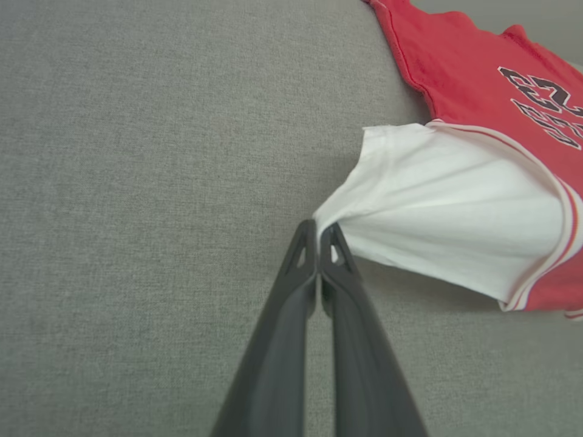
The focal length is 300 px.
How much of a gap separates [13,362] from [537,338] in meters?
0.318

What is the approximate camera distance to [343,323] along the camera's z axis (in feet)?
0.228

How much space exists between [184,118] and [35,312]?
0.456 ft

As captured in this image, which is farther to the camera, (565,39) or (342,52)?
(565,39)

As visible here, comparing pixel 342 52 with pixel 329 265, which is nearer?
pixel 329 265

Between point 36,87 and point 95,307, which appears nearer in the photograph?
point 95,307

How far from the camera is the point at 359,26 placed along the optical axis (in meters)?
0.289

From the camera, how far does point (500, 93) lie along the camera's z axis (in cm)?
26.8

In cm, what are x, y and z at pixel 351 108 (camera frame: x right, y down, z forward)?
(4.9, -9.0, 23.7)

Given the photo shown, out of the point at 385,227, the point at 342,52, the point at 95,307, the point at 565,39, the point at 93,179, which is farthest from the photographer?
the point at 565,39

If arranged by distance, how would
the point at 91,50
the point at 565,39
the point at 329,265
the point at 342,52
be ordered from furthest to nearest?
1. the point at 565,39
2. the point at 342,52
3. the point at 91,50
4. the point at 329,265

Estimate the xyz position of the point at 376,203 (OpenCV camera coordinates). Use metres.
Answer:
(0.035, -0.006, 0.121)

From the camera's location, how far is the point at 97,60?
0.210 metres

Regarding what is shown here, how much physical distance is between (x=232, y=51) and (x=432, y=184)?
0.638 feet

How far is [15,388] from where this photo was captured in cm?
14.1

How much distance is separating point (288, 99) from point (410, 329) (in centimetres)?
18.6

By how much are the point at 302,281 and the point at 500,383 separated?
19.8 cm

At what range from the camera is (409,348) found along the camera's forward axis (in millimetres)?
183

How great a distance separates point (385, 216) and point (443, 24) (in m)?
0.342

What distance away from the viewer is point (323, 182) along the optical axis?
206mm

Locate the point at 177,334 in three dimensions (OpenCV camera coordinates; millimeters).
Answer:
(-60, 62, 161)

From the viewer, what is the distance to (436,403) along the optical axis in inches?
6.95

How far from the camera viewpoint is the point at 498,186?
135 mm
